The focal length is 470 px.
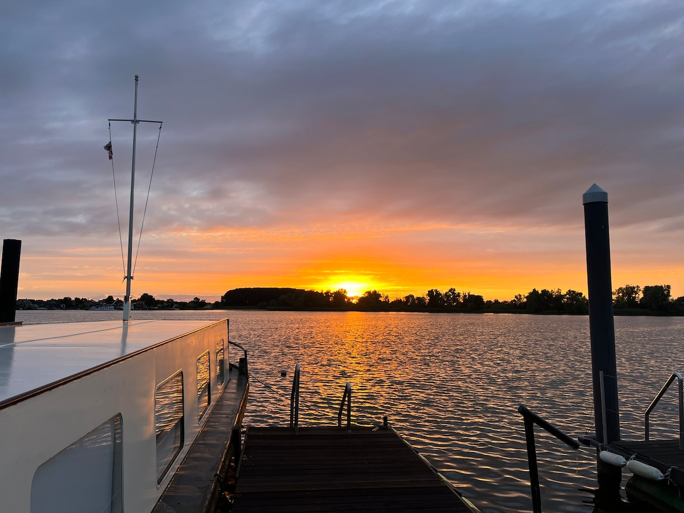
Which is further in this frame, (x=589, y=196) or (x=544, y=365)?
(x=544, y=365)

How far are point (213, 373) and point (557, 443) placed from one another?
33.1 feet

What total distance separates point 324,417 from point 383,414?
2.21 m

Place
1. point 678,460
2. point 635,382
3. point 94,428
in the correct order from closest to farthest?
point 94,428 < point 678,460 < point 635,382

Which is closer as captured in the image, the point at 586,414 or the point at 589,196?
the point at 589,196

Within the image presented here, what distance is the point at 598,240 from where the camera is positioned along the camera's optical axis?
9.81m

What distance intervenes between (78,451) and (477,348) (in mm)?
44328

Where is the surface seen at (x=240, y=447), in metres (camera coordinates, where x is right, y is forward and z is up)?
(-1.95, 9.04, -3.67)

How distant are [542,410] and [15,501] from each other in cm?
1879

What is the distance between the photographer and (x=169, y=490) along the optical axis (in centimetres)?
679

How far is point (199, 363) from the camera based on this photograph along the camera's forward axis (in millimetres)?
10742

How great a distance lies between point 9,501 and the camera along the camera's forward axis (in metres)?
2.80

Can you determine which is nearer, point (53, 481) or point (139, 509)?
point (53, 481)

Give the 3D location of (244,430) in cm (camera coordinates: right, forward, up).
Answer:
(-292, 1414, -524)

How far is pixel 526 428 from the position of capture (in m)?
6.64

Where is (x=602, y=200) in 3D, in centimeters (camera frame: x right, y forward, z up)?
(548, 990, 117)

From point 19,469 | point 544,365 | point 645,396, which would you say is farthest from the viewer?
point 544,365

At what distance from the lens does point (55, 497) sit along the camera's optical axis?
3.49 m

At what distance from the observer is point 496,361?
3406 cm

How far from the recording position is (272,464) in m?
7.95

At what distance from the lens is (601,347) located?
9.51 meters

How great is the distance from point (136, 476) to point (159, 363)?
1.76 metres

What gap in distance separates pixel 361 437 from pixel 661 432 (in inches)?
438
